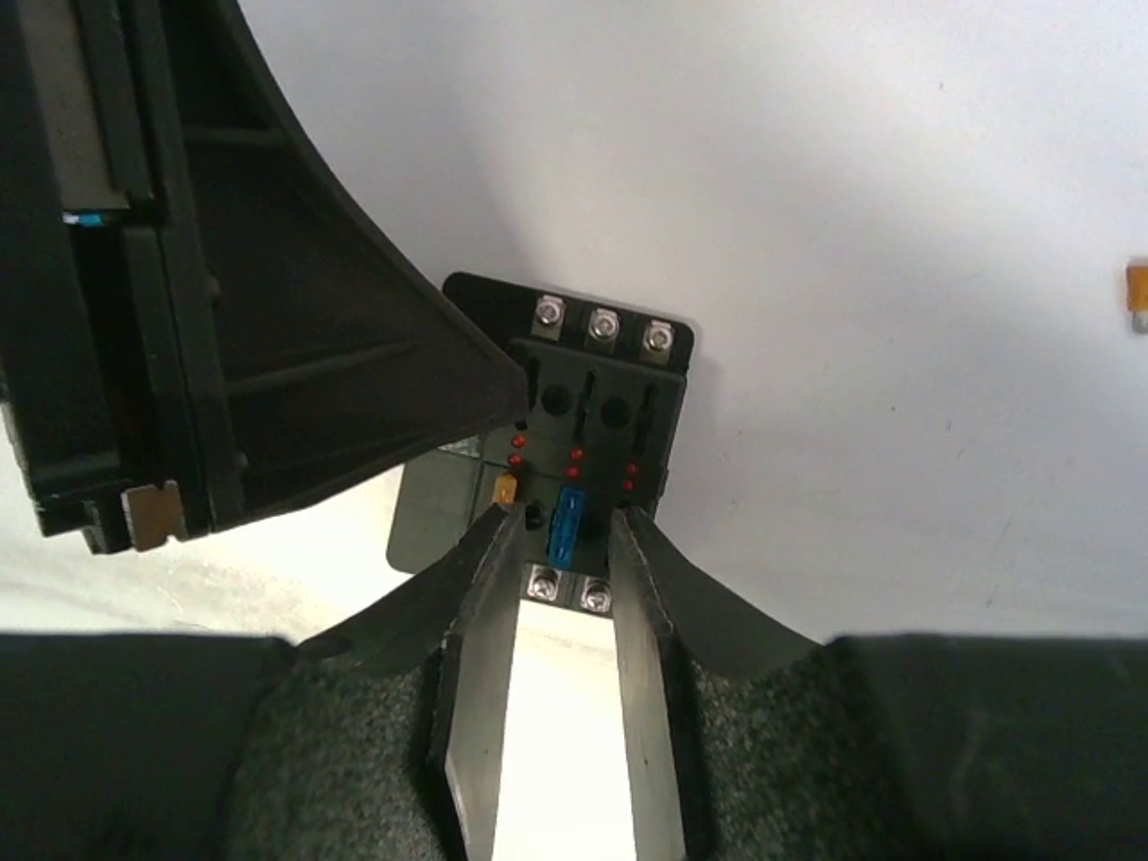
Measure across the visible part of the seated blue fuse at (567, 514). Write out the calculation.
Actual size ≈ 2.0 cm
Endpoints: (556, 567), (573, 486)
Apparent size = √((573 - 556)² + (567 - 486)²) = 83 px
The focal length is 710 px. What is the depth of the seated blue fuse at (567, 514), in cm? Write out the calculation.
Distance from the camera = focal length · actual size / apparent size = 710 · 2.0 / 83 = 17.1 cm
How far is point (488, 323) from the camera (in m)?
0.181
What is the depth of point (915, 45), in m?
0.184
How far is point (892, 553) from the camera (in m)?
0.196
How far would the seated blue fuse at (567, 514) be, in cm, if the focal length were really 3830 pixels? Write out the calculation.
Distance from the camera = focal length · actual size / apparent size = 3830 · 2.0 / 83 = 92.3 cm
